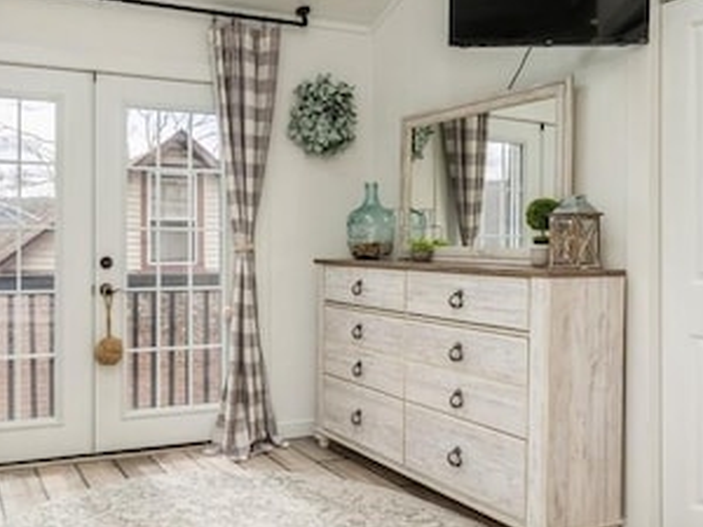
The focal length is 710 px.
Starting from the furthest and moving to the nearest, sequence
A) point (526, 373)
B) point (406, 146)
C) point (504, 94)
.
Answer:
1. point (406, 146)
2. point (504, 94)
3. point (526, 373)

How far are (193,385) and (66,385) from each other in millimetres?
654

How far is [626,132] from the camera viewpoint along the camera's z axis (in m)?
2.71

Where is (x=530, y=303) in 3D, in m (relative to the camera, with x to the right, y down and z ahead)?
(0.59, 0.13, 2.56)

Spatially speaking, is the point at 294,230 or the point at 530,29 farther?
the point at 294,230

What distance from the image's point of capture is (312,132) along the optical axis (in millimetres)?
3705

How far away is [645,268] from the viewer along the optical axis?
269 cm

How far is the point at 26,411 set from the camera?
3166 mm

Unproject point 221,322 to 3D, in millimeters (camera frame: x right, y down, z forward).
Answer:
(-695, 308, 3663)

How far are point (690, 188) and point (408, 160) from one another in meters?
1.37

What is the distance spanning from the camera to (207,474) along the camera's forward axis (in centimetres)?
317

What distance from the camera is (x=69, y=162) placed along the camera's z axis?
3.19 m

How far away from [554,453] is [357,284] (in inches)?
47.6

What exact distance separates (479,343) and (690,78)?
3.75 ft

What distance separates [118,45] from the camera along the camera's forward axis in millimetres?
3281

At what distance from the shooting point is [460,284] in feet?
9.24

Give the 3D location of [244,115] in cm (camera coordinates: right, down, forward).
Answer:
(-55, -75, 354)

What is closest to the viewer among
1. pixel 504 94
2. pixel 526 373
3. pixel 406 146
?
pixel 526 373

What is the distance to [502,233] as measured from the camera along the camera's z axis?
312 centimetres

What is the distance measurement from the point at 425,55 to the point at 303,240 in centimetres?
113

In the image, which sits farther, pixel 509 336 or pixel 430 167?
pixel 430 167

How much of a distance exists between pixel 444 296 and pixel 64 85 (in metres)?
1.98

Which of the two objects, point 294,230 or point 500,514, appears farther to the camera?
point 294,230
